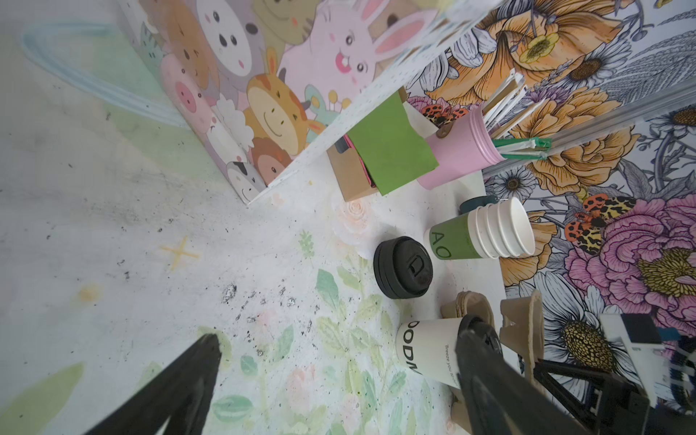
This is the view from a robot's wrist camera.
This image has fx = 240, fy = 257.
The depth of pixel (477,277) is 0.602 meters.
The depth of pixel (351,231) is 0.376 meters.
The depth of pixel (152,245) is 0.219 meters.
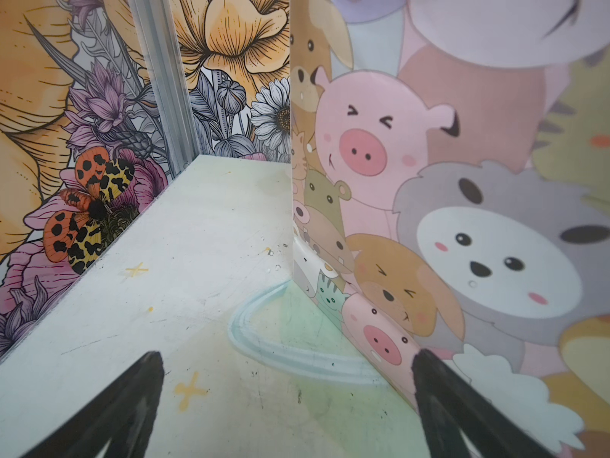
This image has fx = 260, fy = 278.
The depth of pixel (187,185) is 0.372 meters.
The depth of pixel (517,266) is 0.094 meters.
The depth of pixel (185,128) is 0.444 meters.
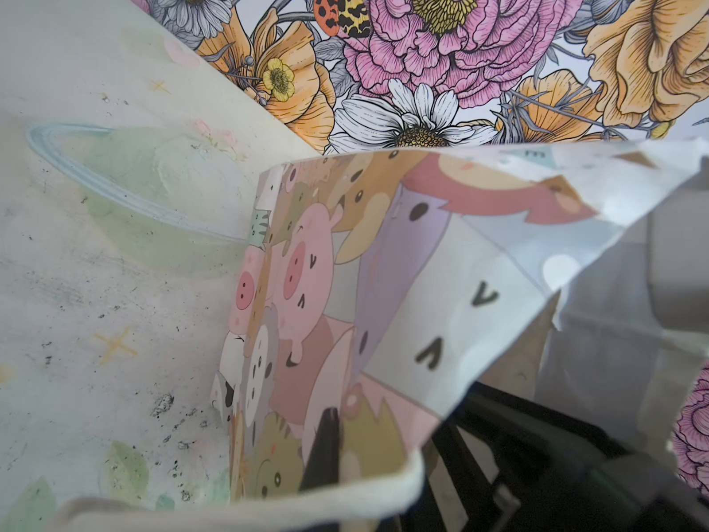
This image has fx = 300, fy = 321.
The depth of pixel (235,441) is 0.185 meters.
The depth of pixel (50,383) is 0.202 meters.
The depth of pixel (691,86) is 0.498 meters.
